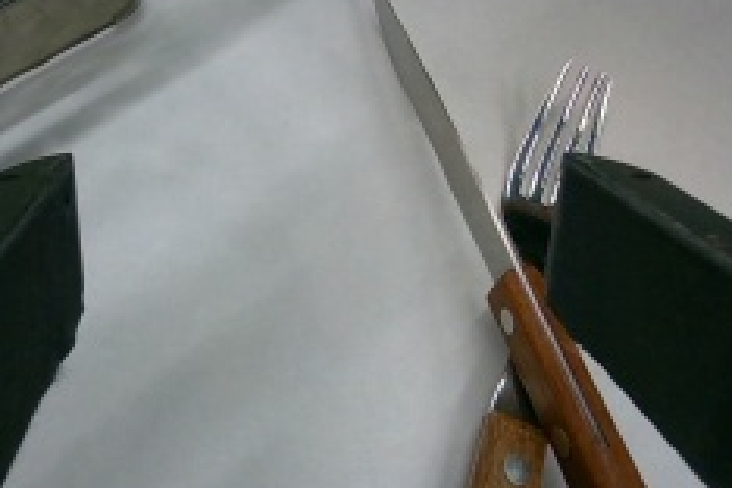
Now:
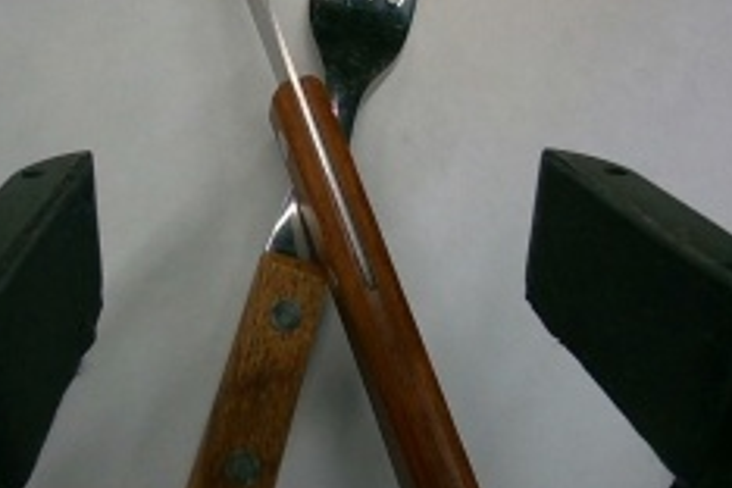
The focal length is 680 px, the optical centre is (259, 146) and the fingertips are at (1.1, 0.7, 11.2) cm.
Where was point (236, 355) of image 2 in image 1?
out of view
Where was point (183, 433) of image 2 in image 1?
out of view
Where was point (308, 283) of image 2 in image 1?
[533, 440]
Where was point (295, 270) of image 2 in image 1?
[521, 429]
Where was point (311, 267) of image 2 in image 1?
[534, 428]
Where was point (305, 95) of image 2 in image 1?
[527, 280]
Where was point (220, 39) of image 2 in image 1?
[432, 230]
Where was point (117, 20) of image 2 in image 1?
[352, 208]
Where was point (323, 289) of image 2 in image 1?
[547, 448]
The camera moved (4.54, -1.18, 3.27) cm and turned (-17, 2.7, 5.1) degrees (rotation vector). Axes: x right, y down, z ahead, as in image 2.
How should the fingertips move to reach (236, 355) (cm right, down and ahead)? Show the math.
Same point in image 1: out of view, so can't triangulate
Depth by eye ≈ 12.0 cm
Right of the camera = (x - centre x) × depth / focal length = (236 - 259) × 12.0 / 680 = -0.4 cm
Down from the camera = (y - centre y) × depth / focal length = (355 - 146) × 12.0 / 680 = 3.7 cm
Offset = (right, down, depth) - fingertips = (-0.4, 3.7, 12.0) - (1.1, 0.7, 11.2) = (-1.5, 3.0, 0.8) cm
Between the fingers? no
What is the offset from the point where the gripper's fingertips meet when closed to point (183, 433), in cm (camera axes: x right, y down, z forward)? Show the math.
Same point in image 1: out of view, so can't triangulate
Depth by eye ≈ 12.5 cm
Right of the camera = (x - centre x) × depth / focal length = (183 - 259) × 12.5 / 680 = -1.4 cm
Down from the camera = (y - centre y) × depth / focal length = (433 - 146) × 12.5 / 680 = 5.3 cm
Offset = (right, down, depth) - fingertips = (-1.4, 5.3, 12.5) - (1.1, 0.7, 11.2) = (-2.5, 4.6, 1.3) cm
Between the fingers? no
